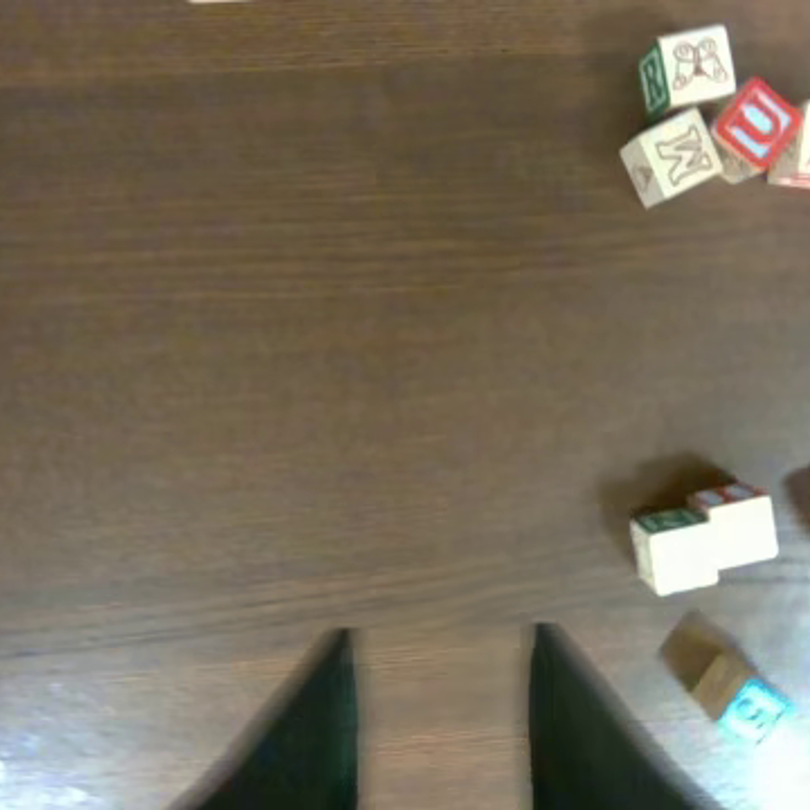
1. Which way does the K-and-pineapple block located at (685, 68) need to move, left or right, to be horizontally centred in the photo?
left
2. Up or down: which image direction moves the gripper toward the K-and-pineapple block located at (685, 68)?
up
3. Would advancing the gripper 6.8 inches along its pointing direction carry the fingertips beyond the point level with the K-and-pineapple block located at (685, 68)?
No.
